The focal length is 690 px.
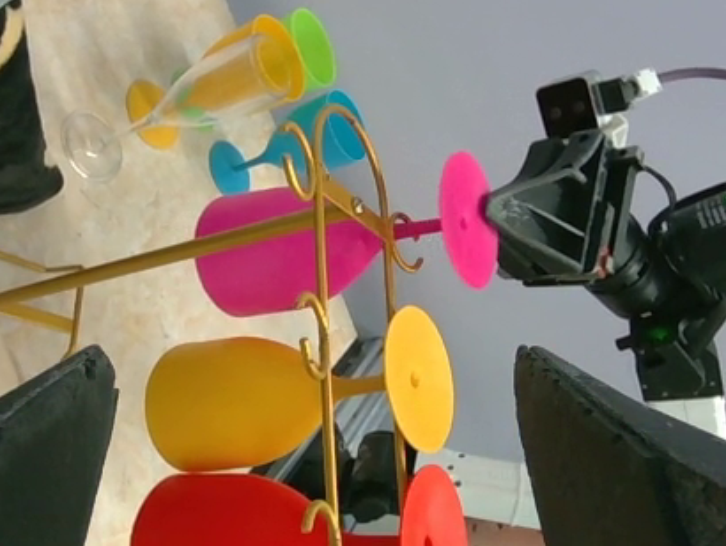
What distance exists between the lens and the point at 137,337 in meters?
0.64

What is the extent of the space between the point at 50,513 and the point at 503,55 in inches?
33.19

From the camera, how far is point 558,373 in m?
0.13

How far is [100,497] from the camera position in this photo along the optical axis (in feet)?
1.85

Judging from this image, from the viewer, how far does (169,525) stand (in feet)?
1.23

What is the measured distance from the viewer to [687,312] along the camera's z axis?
0.50 m

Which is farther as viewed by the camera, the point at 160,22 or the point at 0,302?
the point at 160,22

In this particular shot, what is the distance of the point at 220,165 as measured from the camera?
2.636ft

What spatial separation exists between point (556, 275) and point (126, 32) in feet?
1.73

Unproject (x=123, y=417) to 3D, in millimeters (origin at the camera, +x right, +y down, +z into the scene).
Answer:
(-214, 129, 602)

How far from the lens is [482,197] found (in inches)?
15.49

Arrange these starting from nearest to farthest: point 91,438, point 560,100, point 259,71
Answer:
point 91,438 < point 560,100 < point 259,71

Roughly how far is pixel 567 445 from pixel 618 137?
1.337 feet

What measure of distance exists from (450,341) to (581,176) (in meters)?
0.62

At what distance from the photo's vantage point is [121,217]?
25.66 inches

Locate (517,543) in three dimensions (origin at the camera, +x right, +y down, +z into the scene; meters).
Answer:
(0.244, 0.428, 1.112)

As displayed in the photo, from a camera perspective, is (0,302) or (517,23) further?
(517,23)

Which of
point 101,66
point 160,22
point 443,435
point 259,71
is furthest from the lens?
point 160,22

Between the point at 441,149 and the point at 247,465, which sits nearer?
the point at 247,465

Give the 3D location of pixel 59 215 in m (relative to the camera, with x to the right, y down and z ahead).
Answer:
(-0.266, -0.050, 0.586)

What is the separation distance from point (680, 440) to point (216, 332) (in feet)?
2.23

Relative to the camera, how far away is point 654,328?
511mm

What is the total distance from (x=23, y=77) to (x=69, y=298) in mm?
210
